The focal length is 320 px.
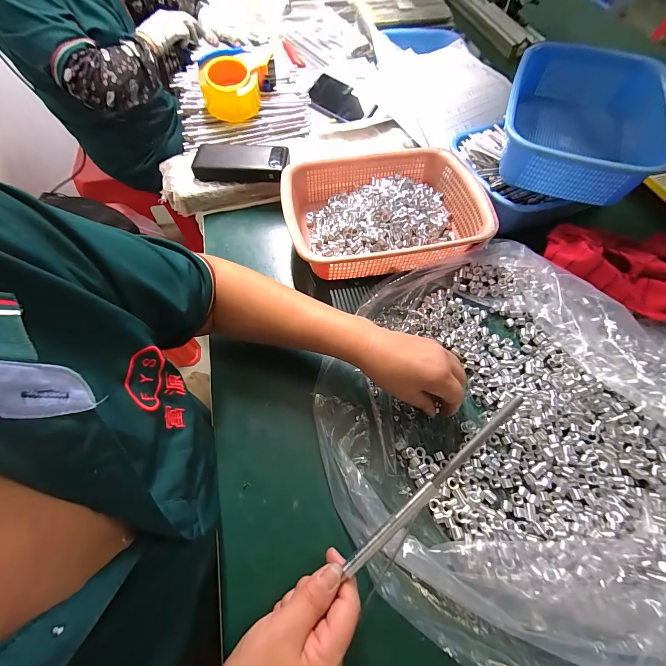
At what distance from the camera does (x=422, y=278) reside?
46.2 cm

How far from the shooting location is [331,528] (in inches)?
12.91

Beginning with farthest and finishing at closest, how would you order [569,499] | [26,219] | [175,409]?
1. [569,499]
2. [175,409]
3. [26,219]

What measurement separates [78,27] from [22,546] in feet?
3.059

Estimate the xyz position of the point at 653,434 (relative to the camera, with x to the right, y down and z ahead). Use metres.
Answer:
(0.363, 0.115, 0.359)

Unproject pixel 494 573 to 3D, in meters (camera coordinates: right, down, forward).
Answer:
(0.153, 0.227, 0.299)

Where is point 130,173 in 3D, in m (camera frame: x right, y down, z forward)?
(-0.586, -0.462, 0.916)

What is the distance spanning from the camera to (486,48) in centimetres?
87.0

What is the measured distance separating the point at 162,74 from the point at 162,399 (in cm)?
89.4

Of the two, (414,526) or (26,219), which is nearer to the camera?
(26,219)

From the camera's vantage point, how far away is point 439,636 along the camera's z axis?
0.900ft

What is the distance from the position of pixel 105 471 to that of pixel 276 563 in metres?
0.230

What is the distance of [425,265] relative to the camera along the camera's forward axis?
1.526 feet

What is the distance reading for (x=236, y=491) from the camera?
347mm

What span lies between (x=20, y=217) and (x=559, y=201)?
0.595 m

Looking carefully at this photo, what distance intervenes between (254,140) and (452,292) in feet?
1.478

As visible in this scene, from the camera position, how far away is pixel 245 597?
1.004 feet

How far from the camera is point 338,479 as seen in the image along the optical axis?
0.339m

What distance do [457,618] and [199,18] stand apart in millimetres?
1251

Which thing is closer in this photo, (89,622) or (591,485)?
(89,622)

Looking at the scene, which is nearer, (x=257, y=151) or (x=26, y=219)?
(x=26, y=219)

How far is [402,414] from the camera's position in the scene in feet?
1.267

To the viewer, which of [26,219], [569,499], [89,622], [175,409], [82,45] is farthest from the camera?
[82,45]
